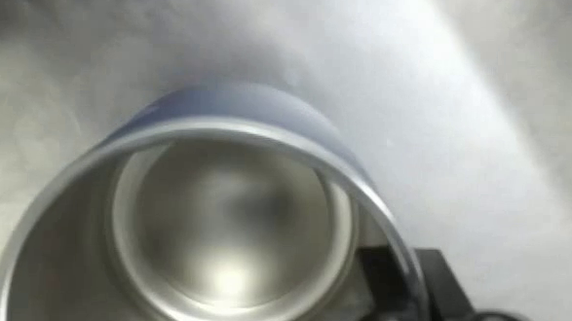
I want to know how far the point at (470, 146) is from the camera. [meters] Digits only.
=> 0.283
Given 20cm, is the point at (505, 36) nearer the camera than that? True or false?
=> False
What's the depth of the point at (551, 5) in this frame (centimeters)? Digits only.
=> 27.0
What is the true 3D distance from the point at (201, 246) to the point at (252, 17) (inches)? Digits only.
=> 3.7
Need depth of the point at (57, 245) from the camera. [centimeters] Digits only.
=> 17.7
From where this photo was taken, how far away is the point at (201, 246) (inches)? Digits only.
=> 8.7
